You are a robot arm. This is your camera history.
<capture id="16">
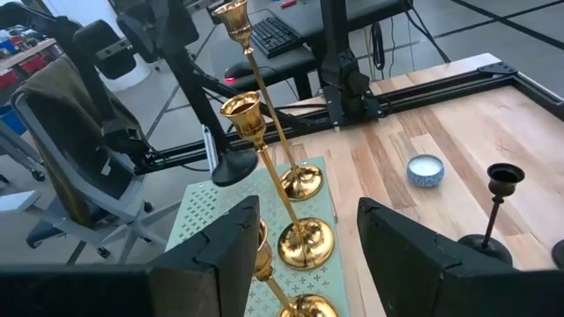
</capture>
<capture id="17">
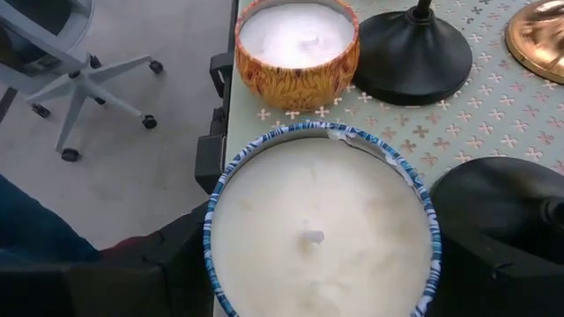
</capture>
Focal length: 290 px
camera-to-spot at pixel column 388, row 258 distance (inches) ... 2.8
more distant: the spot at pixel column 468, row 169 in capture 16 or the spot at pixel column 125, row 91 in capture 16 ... spot at pixel column 125, row 91 in capture 16
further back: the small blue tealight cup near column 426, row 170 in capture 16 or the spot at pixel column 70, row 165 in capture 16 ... spot at pixel column 70, row 165 in capture 16
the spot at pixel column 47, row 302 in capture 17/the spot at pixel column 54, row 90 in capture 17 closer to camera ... spot at pixel column 47, row 302 in capture 17
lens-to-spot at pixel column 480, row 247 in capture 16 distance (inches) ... 15.6
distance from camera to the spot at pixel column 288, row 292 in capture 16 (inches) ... 11.6
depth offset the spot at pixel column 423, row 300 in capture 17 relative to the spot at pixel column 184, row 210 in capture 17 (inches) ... -43.5
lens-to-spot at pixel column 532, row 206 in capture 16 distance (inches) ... 17.2
